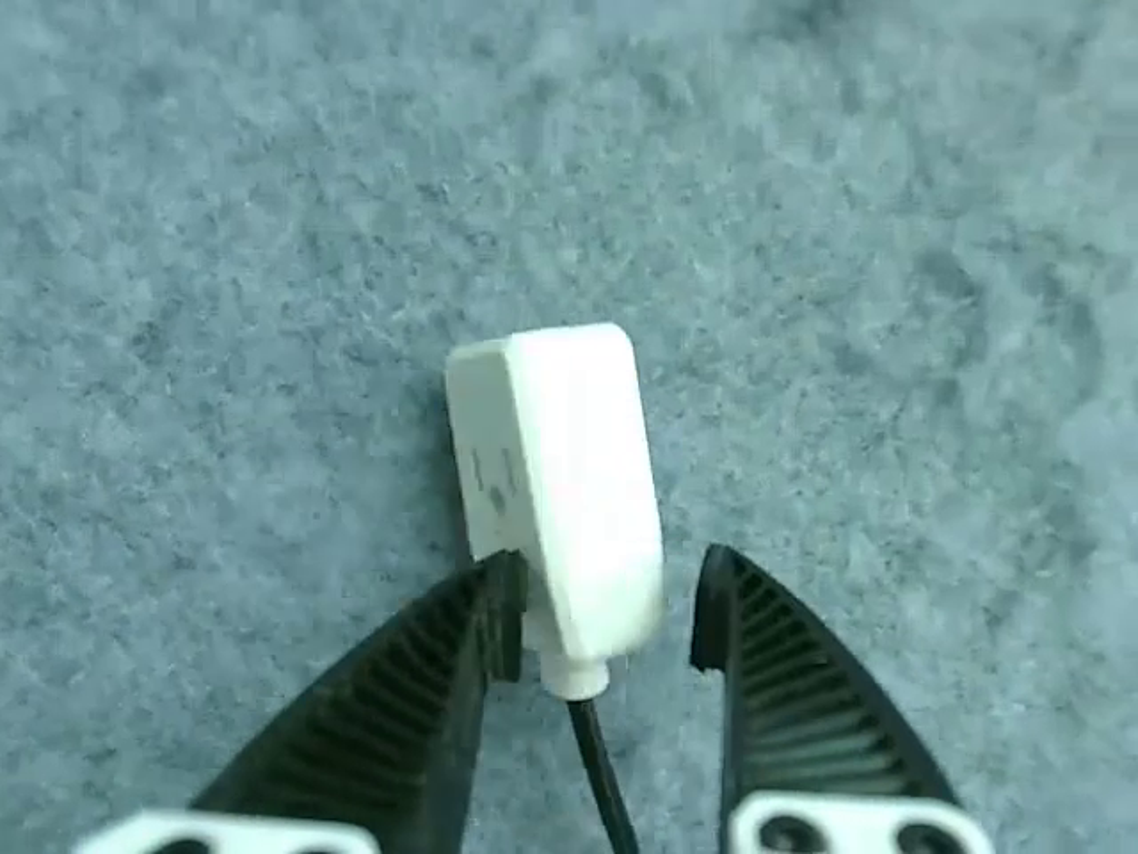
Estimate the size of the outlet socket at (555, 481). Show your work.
Real size ≈ 5.4 cm
Opposite edges: (533, 330), (588, 697)
Size in the image = √((588 - 533)² + (697 - 330)²) = 371 px
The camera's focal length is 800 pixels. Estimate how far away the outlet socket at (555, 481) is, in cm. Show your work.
Distance from the camera = focal length × real size / size in the image = 800 × 5.4 / 371 = 11.6 cm
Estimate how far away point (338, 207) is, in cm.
13.3
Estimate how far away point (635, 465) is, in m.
0.116
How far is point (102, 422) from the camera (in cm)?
13.3
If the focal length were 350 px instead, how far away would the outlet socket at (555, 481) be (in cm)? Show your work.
Distance from the camera = focal length × real size / size in the image = 350 × 5.4 / 371 = 5.1 cm
